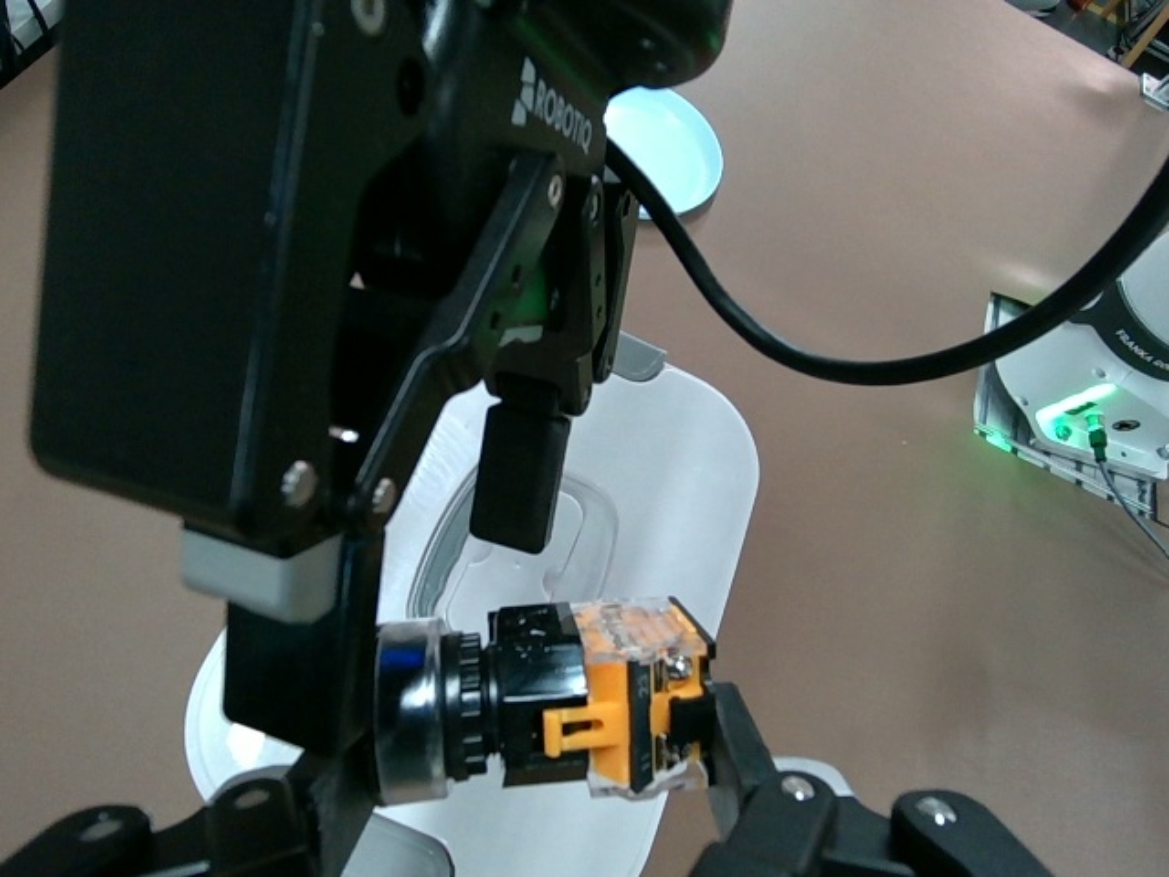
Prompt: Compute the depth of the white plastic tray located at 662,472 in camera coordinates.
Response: 0.44 m

